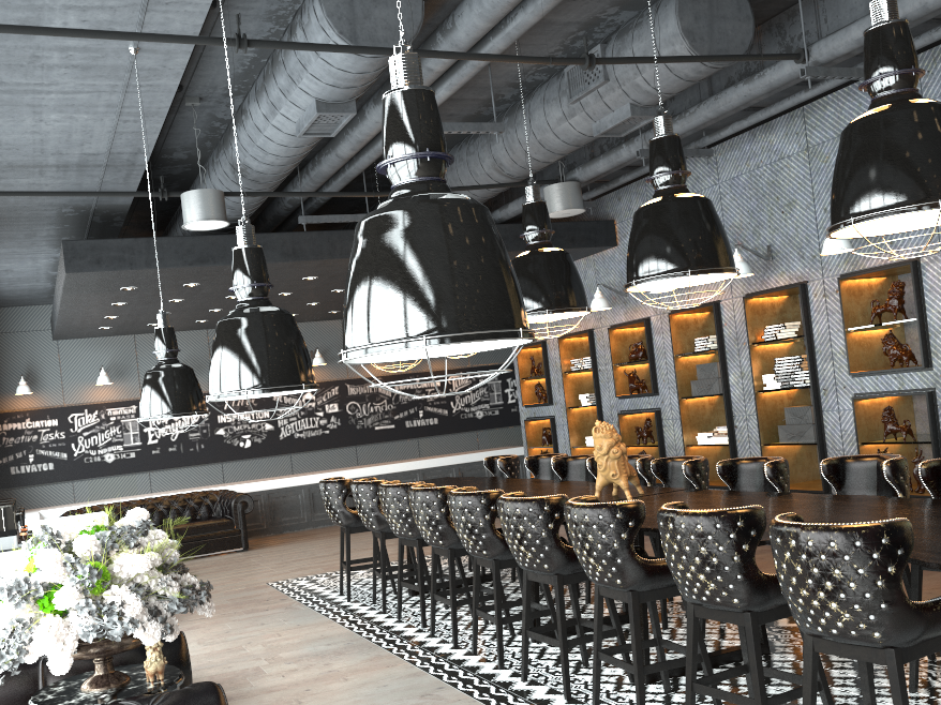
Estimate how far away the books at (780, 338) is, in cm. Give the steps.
Endpoints: (764, 341), (797, 337)
Real size ≈ 30.6 cm
Apparent size = √((797 − 764)² + (341 − 337)²) = 33 px
Focal length ≈ 950 px
Depth = focal length × real size / apparent size = 950 × 30.6 / 33 = 880.9 cm
